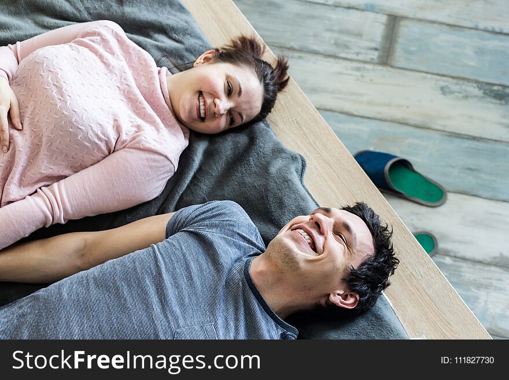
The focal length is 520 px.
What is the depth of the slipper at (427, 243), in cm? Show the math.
Edges: (415, 232), (433, 255)
Physical span across the line of sight ≈ 10.2 cm
Span in pixels = √((433 - 415)² + (255 - 232)²) = 29 px
Distance from the camera = focal length × physical span / span in pixels = 520 × 10.2 / 29 = 182.9 cm
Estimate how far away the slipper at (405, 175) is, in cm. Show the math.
Edges: (354, 158), (446, 194)
Physical span across the line of sight ≈ 36.3 cm
Span in pixels = √((446 - 354)² + (194 - 158)²) = 99 px
Distance from the camera = focal length × physical span / span in pixels = 520 × 36.3 / 99 = 190.7 cm
